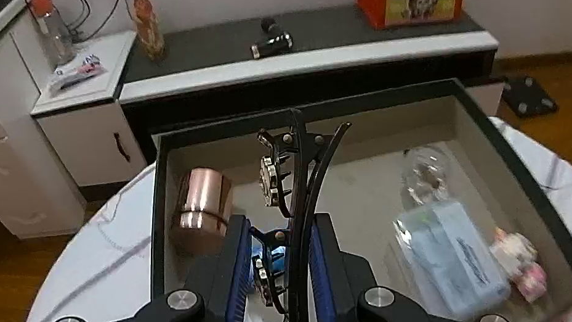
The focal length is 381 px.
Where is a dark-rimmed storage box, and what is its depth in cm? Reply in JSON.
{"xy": [539, 197], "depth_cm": 22.9}
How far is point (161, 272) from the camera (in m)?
0.230
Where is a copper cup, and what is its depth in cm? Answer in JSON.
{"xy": [201, 210], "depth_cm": 27.0}
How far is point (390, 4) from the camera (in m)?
1.102
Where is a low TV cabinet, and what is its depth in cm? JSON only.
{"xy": [314, 56], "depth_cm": 106.8}
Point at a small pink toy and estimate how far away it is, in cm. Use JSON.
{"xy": [520, 265], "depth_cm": 21.0}
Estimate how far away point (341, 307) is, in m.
0.078
